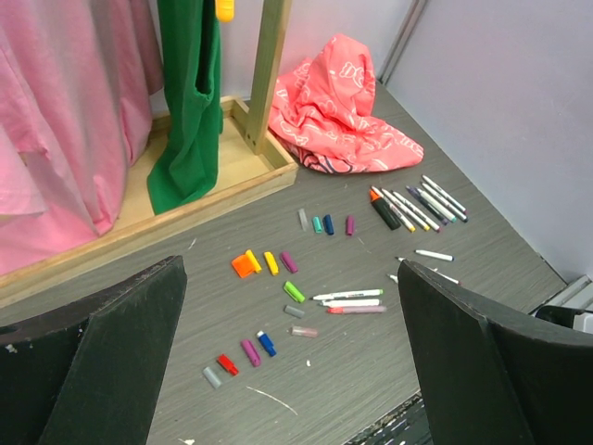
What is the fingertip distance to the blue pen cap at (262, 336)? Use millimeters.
The blue pen cap at (262, 336) lies roughly 422 millimetres from the fingertips.
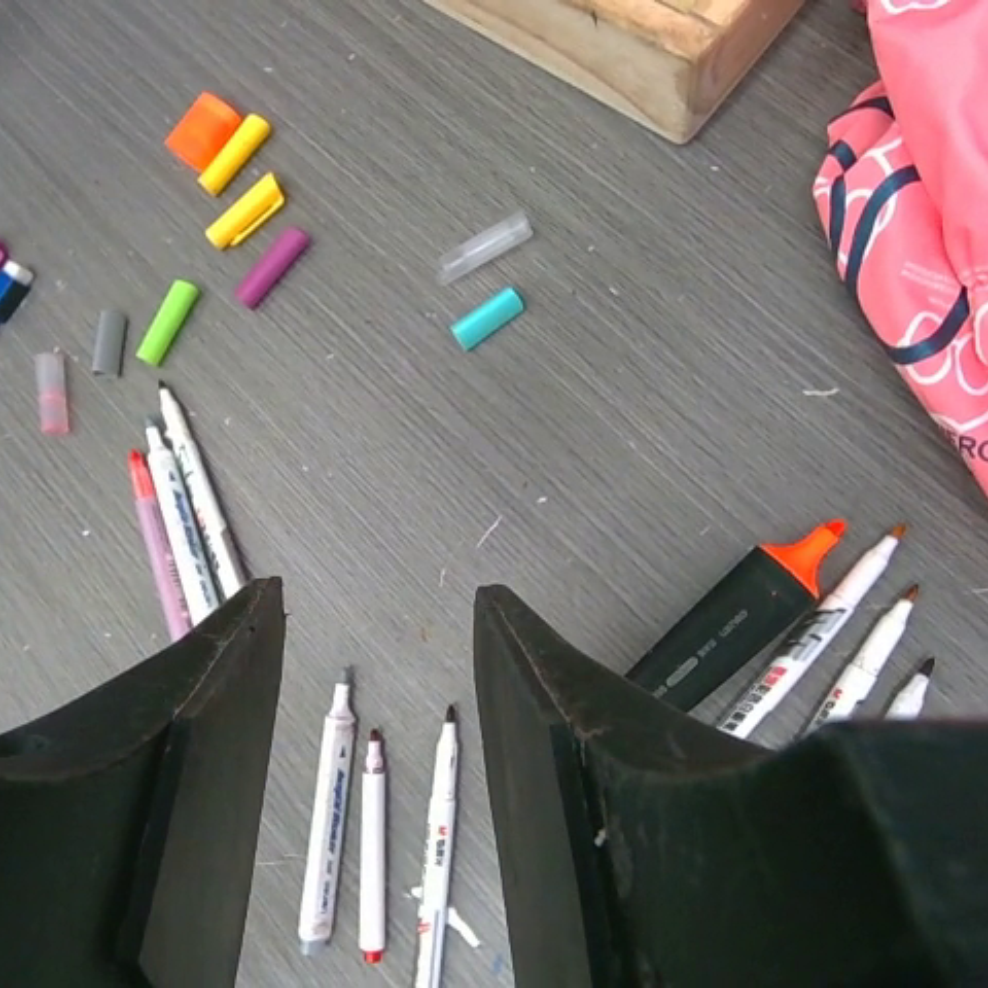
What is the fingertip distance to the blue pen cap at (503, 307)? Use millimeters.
The blue pen cap at (503, 307) lies roughly 214 millimetres from the fingertips.
